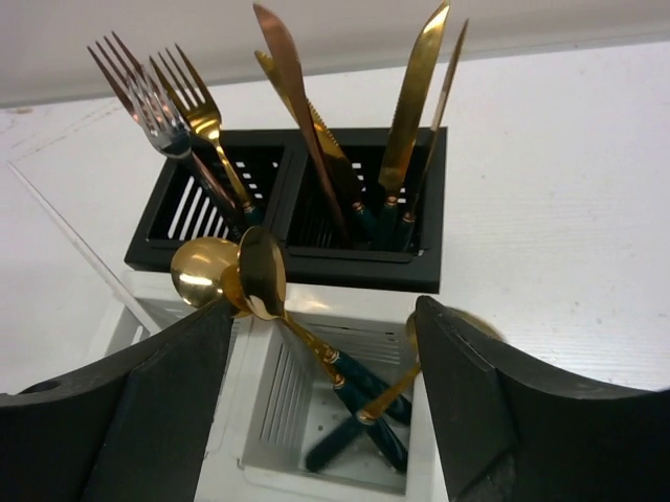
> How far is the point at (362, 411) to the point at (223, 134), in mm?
Approximately 199 millimeters.
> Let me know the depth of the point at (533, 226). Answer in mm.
Approximately 350 millimeters.
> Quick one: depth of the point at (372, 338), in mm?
Approximately 226 millimeters.
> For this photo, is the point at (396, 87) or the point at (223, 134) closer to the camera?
The point at (223, 134).
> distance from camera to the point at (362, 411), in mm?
Approximately 210 millimeters.
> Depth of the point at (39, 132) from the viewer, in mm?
Approximately 540 millimeters.
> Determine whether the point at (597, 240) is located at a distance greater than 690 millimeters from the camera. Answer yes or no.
No.
